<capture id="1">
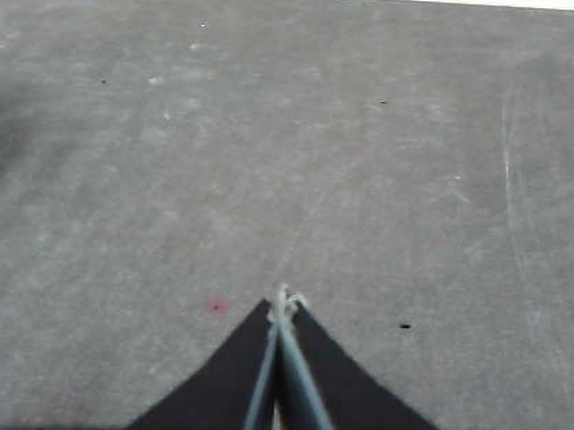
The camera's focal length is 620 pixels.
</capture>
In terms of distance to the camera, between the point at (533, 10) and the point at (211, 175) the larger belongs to the point at (533, 10).
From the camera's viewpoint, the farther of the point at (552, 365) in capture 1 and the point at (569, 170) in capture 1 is the point at (569, 170) in capture 1.
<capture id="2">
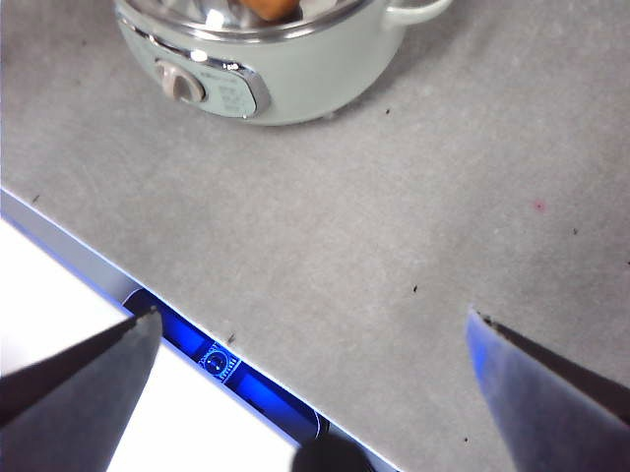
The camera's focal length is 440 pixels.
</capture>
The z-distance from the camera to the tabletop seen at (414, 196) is 40.1 centimeters.
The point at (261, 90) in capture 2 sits 32.5 centimeters from the camera.
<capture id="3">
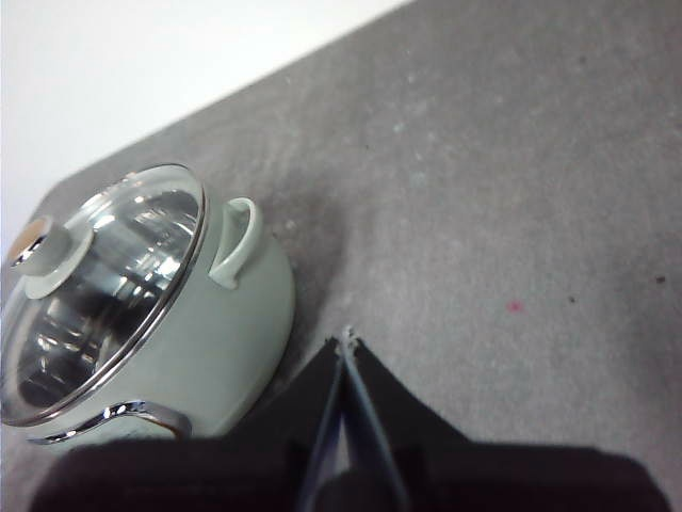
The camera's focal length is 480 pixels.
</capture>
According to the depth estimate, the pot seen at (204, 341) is 34.4 centimeters from the camera.
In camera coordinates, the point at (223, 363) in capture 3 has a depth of 35.8 centimeters.
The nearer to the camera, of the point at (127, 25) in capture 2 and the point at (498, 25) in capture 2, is the point at (127, 25) in capture 2.
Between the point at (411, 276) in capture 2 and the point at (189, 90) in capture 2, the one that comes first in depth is the point at (189, 90) in capture 2.
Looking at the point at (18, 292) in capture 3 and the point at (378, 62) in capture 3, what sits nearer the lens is the point at (18, 292) in capture 3.
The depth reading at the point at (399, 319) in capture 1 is 30.0 centimeters.
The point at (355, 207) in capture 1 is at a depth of 37.4 centimeters.
